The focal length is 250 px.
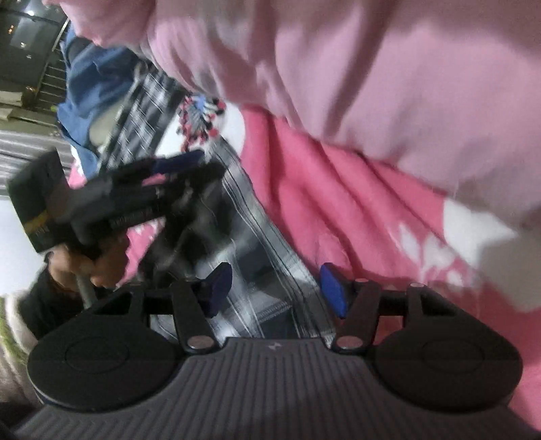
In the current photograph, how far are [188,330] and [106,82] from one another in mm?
526

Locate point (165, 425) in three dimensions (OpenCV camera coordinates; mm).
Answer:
(-21, 38, 34)

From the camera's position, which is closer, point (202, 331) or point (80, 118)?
point (202, 331)

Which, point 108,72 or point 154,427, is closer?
point 154,427

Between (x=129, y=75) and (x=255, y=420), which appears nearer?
(x=255, y=420)

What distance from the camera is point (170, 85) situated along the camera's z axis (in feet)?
0.918

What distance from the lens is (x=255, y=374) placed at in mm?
51

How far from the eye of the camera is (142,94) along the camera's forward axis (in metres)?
0.338

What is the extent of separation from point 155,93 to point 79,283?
0.283 metres

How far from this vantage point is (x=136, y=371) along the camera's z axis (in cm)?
4.6

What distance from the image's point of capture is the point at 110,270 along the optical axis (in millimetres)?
201

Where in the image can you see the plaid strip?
(257, 243)

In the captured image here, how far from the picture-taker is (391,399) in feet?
0.135

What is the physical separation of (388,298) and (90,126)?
0.589 m

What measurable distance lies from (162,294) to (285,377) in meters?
0.057

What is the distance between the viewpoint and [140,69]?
37.3cm

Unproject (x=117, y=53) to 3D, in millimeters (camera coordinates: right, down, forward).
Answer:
(-308, -338, 324)

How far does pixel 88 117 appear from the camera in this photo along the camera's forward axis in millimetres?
377
